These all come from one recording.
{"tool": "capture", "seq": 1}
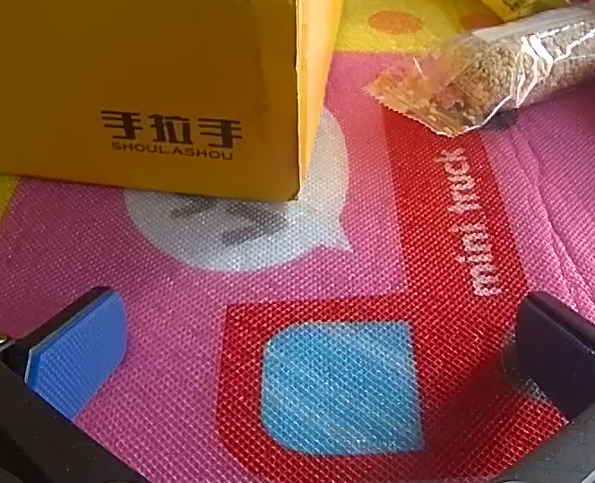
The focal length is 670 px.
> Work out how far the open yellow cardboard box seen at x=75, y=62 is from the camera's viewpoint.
Approx. 16.4 cm.
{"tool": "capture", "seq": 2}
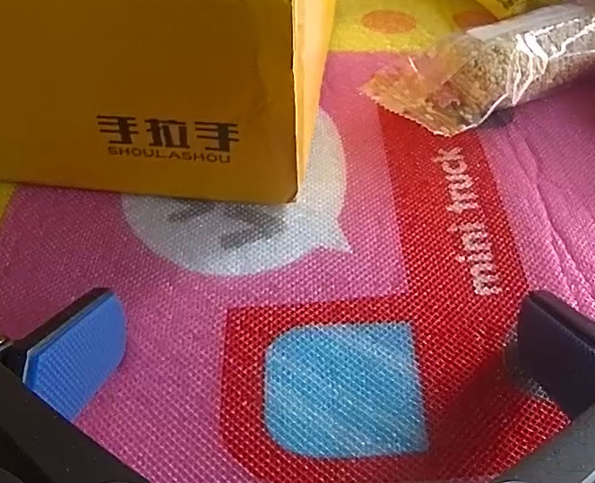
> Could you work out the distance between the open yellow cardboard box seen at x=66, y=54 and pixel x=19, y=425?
Approx. 11.2 cm.
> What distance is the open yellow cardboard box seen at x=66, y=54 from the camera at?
Approx. 16.1 cm.
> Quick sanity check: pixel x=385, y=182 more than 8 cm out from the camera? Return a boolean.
True
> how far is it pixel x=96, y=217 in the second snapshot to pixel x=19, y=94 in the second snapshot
Approx. 4.2 cm.
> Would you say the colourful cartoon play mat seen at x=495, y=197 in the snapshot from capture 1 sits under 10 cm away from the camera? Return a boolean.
False
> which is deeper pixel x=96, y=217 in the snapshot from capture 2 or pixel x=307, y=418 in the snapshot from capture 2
Pixel x=96, y=217 in the snapshot from capture 2.
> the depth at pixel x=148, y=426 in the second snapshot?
Approx. 14.5 cm.
